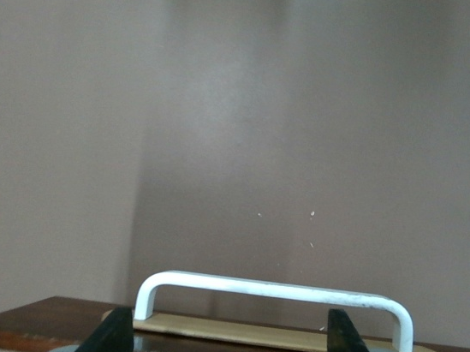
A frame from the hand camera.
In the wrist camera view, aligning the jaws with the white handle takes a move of 2.6 centimeters left and 1.2 centimeters up.
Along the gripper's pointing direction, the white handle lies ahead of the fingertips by 3.8 centimeters.
